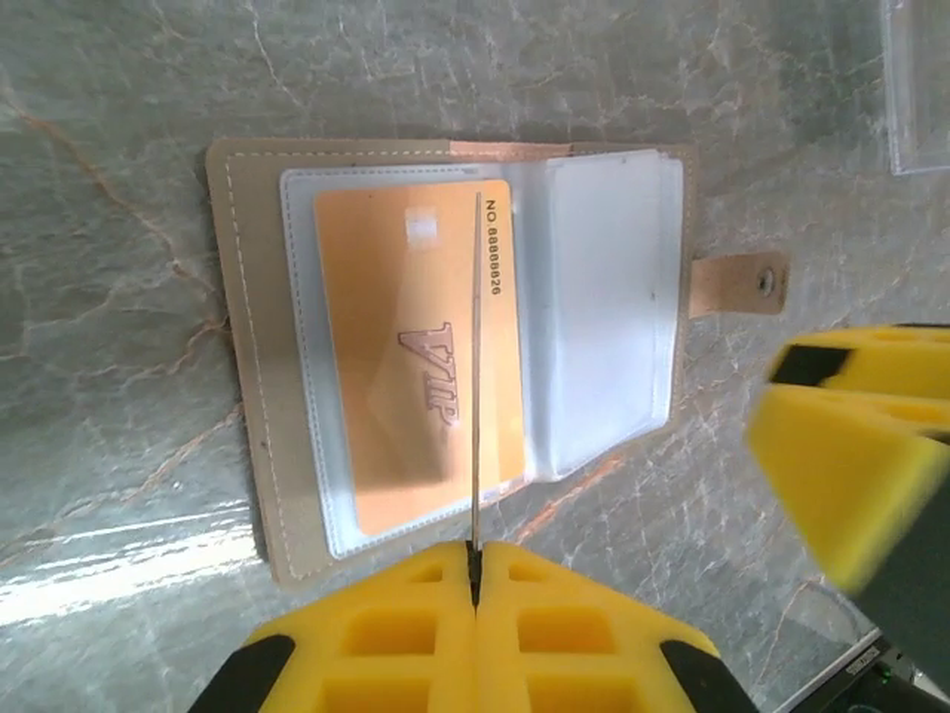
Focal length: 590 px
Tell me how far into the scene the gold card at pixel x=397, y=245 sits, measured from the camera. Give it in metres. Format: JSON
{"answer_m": 0.140}

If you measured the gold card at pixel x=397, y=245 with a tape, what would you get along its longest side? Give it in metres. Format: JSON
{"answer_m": 0.085}

